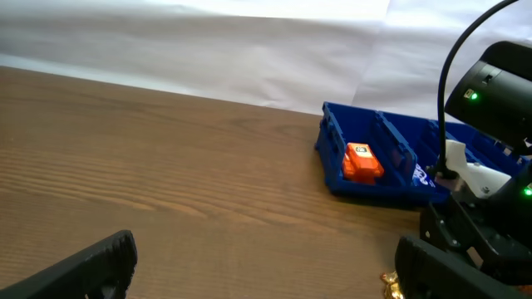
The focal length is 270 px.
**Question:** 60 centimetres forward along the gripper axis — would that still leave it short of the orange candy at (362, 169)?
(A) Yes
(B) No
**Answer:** B

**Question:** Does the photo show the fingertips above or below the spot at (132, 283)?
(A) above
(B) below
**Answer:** A

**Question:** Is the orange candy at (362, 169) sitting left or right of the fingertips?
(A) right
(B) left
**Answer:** A

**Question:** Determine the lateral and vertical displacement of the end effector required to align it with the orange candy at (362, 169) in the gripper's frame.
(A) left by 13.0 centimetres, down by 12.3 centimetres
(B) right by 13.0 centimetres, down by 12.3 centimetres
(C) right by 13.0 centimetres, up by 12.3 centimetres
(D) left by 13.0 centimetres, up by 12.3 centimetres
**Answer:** B

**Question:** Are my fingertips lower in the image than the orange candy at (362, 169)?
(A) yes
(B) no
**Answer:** A

